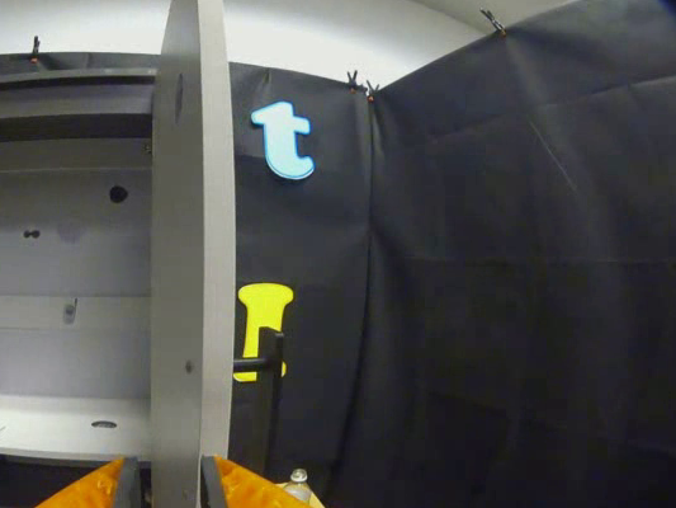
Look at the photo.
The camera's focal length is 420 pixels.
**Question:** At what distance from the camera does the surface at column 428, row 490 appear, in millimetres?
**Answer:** 928 millimetres

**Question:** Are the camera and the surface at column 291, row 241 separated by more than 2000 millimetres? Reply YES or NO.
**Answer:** NO

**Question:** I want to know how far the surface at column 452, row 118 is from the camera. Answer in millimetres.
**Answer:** 1045 millimetres

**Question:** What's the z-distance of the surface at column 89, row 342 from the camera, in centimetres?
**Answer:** 67.8 centimetres

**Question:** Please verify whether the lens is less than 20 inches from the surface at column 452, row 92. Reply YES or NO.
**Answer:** NO

